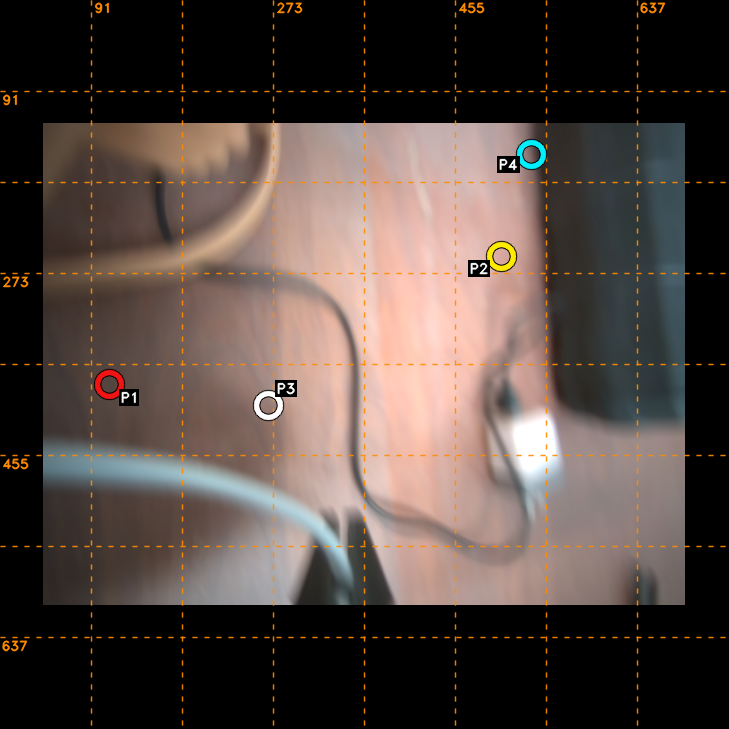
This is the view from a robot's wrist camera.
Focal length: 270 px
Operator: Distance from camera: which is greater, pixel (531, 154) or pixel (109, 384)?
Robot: pixel (531, 154)
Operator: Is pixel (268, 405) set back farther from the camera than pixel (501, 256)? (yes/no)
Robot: no
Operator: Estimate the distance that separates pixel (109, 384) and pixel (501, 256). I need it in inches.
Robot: 10
